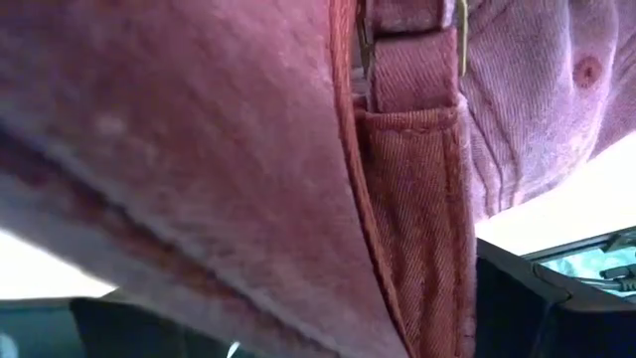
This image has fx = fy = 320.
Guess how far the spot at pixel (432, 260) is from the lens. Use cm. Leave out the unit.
7.9
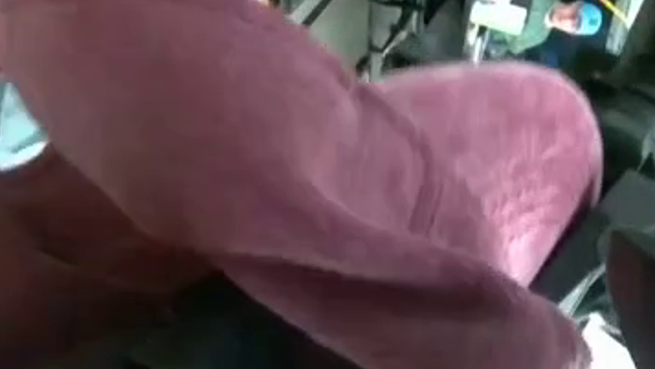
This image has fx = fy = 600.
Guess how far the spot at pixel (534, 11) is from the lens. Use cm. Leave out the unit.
286.8
